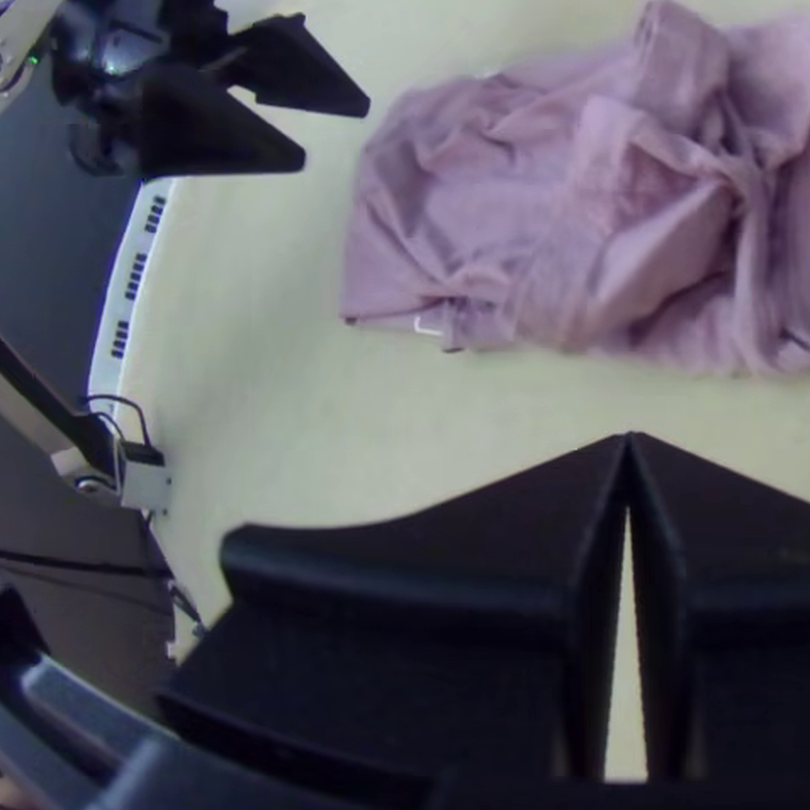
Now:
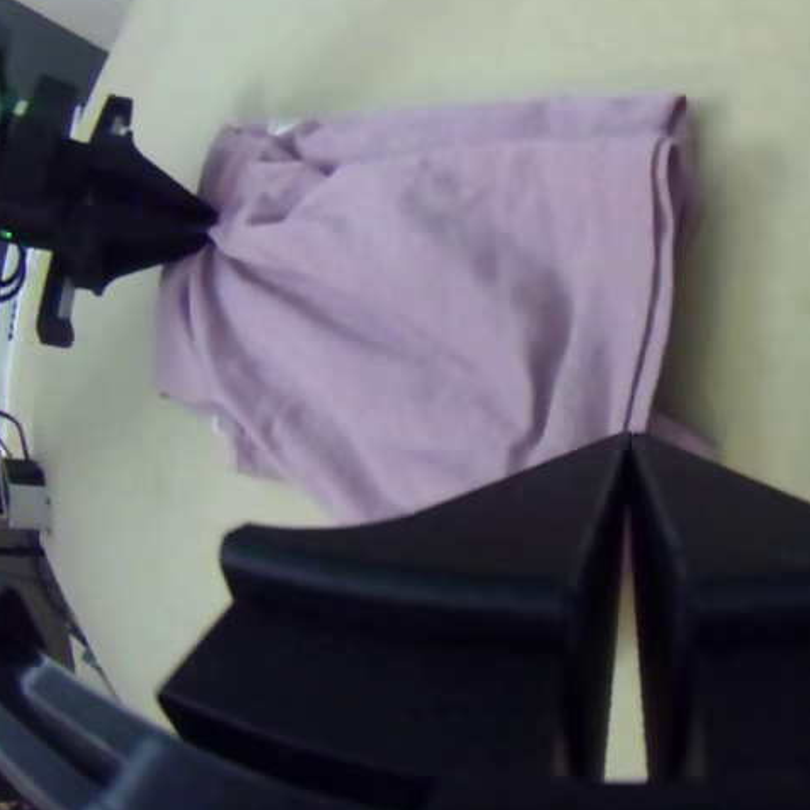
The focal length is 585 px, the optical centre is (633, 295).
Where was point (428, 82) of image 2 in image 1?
[624, 31]
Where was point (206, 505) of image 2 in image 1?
[394, 411]
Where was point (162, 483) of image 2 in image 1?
[335, 408]
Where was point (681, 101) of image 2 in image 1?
out of view
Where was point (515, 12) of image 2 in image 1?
out of view
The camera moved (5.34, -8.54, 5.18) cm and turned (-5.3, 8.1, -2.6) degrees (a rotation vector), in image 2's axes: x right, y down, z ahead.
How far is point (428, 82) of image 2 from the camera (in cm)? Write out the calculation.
In image 1: (624, 31)
Lens distortion: too large to triangulate
Depth by eye ≈ 24.5 cm
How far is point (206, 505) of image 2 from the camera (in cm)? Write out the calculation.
In image 1: (394, 411)
Lens distortion: too large to triangulate
Depth by eye ≈ 24.6 cm
